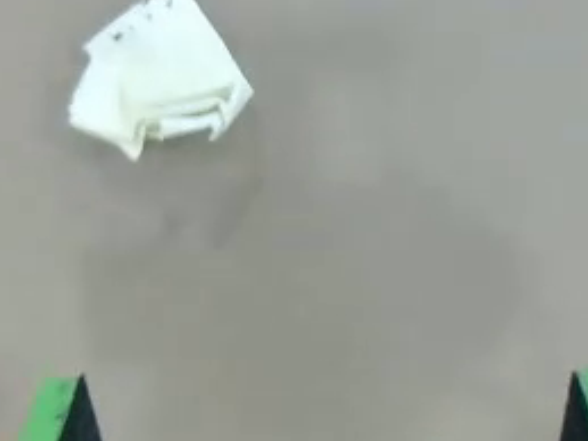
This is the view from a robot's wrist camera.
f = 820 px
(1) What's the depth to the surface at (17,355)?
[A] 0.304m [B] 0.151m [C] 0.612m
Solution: [A] 0.304m
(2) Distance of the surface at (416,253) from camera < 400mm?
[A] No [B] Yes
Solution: [B] Yes
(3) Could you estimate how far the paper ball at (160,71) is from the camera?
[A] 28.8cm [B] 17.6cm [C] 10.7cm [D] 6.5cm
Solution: [A] 28.8cm
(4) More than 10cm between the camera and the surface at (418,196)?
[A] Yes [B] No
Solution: [A] Yes
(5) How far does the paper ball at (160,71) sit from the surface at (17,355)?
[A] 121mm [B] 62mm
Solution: [A] 121mm
